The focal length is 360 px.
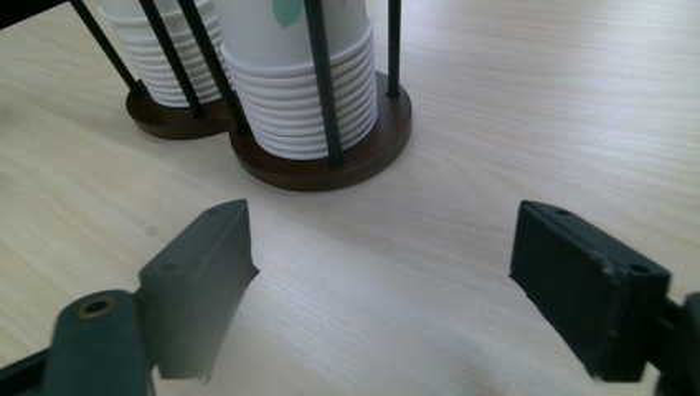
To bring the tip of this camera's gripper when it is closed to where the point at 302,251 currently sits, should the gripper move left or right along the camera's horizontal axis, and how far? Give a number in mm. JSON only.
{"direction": "left", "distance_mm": 30}

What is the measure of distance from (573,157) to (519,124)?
3.5 cm

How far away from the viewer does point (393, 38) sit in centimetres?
18.8

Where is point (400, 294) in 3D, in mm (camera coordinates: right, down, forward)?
(21, 39, 146)

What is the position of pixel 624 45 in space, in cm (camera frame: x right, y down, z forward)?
(19.1, -10.5, 24.7)

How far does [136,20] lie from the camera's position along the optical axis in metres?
0.194

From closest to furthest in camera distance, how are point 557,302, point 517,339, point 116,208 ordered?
point 557,302, point 517,339, point 116,208

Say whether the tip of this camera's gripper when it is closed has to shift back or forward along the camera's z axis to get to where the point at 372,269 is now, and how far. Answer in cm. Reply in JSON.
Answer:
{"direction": "forward", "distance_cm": 4.2}

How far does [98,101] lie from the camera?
275 mm

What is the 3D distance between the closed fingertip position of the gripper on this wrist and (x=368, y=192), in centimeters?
7.1

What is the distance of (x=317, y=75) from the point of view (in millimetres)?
145

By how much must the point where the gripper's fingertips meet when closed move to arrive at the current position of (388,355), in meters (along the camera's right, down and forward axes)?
(0.006, 0.051, 0.018)

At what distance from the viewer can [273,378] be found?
0.427ft

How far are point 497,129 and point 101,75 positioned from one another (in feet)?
1.044

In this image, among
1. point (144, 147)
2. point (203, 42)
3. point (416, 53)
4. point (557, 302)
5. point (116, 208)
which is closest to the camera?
point (557, 302)

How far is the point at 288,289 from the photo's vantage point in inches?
6.00

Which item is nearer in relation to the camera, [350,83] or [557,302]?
[557,302]

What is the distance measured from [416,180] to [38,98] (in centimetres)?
31.3

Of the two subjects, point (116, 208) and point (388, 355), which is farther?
point (116, 208)

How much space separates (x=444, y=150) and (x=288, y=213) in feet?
0.300

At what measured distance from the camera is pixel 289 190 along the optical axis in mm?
189

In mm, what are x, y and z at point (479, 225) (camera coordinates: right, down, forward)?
(59, 13, 163)

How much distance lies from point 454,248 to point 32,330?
0.609 ft

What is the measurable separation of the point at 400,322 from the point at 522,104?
6.10 inches

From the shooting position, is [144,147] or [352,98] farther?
[144,147]

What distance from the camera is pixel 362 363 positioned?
13.0cm

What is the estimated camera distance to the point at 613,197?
165 millimetres
